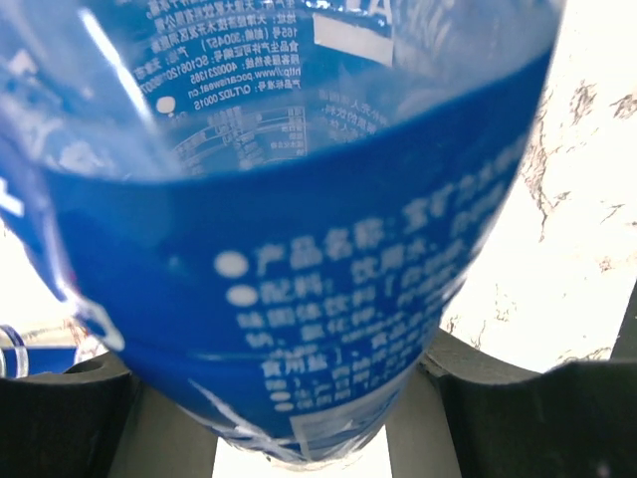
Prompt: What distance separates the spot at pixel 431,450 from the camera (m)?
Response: 0.068 m

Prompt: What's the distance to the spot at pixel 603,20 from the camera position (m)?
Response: 0.260 m

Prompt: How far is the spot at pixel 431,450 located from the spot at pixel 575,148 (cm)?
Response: 26.9 cm

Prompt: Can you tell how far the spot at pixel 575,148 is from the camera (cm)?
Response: 26.3 cm

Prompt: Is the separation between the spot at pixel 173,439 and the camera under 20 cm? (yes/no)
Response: Yes

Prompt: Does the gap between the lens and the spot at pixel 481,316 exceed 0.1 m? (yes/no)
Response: Yes

